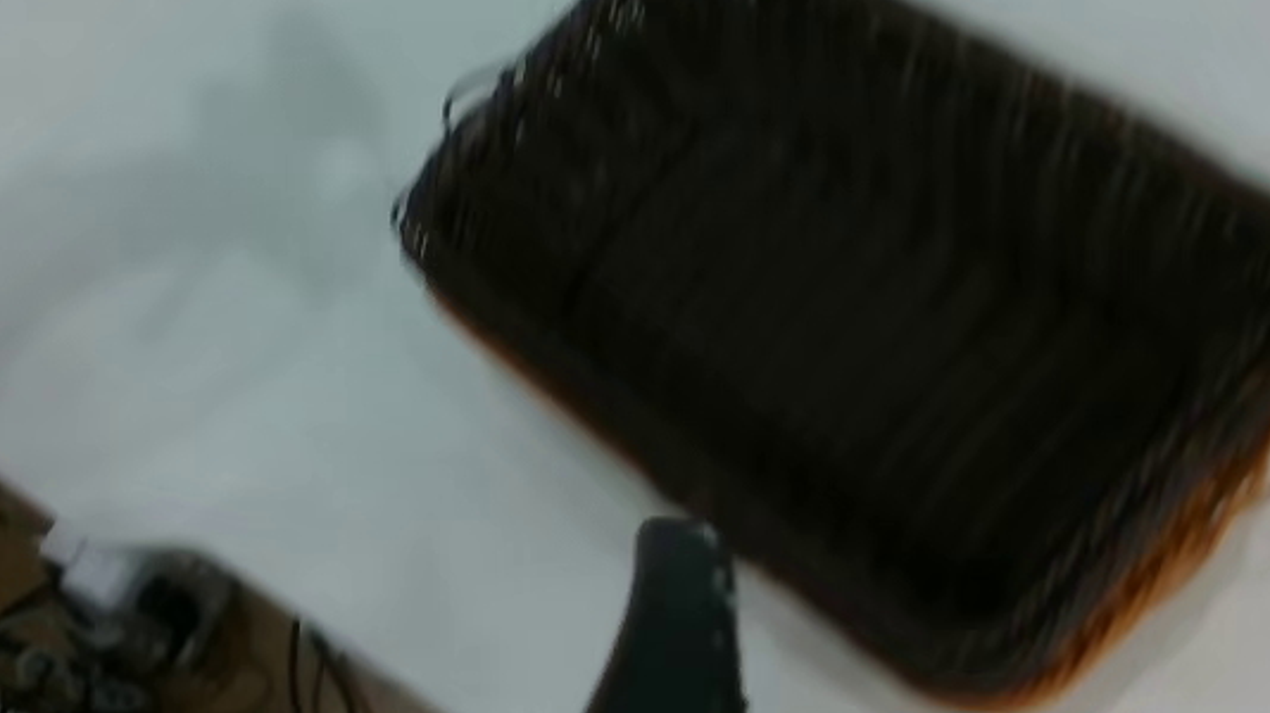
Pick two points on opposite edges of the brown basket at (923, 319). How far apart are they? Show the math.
True size ~ 33.1 cm
Edges: (552, 31), (1216, 533)
Apparent size = sqrt((1216 - 552)**2 + (533 - 31)**2) = 832 px
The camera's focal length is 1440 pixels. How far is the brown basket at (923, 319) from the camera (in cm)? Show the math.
Depth = focal length * true size / apparent size = 1440 * 33.1 / 832 = 57.3 cm
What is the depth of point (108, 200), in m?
0.804
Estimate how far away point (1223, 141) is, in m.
0.639
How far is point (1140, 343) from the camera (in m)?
0.601
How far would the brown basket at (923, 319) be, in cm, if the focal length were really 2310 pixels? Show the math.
Depth = focal length * true size / apparent size = 2310 * 33.1 / 832 = 91.9 cm
